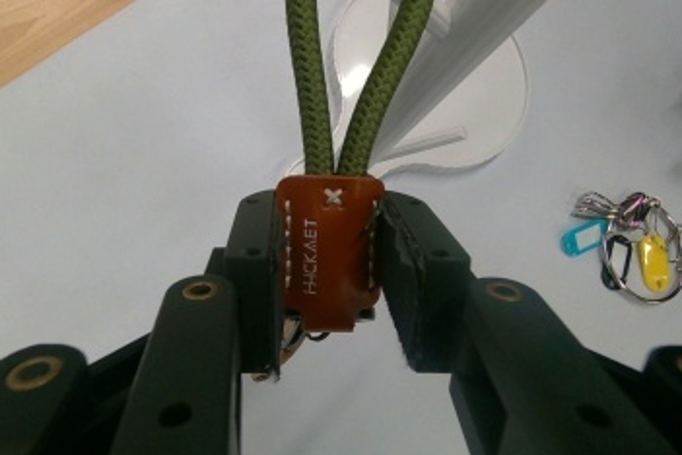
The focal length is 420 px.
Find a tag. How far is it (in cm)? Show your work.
Position in the image: (327, 205)
Endpoints: (330, 175), (330, 331)
Size in pixels = 331 - 175 = 156 px
Physical size ≈ 3.5 cm
Distance from the camera = focal length × physical size / size in pixels = 420 × 3.5 / 156 = 9.4 cm
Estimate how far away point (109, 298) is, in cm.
26.5
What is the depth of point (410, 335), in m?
0.080
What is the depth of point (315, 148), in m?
0.094
